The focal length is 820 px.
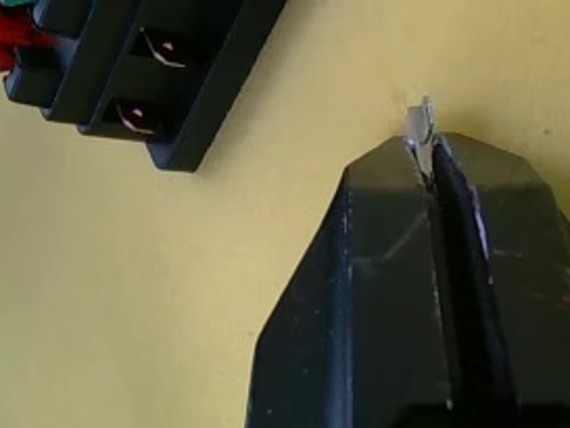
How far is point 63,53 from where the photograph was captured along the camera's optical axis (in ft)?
0.46

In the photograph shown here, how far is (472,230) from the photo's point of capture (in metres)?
0.08

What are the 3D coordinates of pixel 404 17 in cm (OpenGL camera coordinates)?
(1.7, 2.8, -11.2)

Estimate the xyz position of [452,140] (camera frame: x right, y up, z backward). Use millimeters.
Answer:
(19, 8, -94)

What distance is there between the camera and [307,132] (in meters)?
0.13

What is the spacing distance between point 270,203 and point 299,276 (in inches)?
2.61

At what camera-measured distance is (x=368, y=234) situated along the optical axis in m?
0.07

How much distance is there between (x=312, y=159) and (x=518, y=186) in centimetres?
5.4

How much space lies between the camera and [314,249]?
0.252ft

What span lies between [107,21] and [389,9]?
1.91 inches

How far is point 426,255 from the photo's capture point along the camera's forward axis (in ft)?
0.23

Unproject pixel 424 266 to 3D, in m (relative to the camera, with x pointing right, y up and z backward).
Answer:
(0.012, -0.004, -0.069)

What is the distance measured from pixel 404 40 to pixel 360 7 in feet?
0.04

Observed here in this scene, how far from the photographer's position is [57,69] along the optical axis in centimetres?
14.1

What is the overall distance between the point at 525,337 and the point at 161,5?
93 mm

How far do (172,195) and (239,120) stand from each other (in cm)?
2.6

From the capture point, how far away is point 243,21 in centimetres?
13.6

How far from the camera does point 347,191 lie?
8.1 cm

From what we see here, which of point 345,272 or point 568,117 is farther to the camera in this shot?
point 568,117
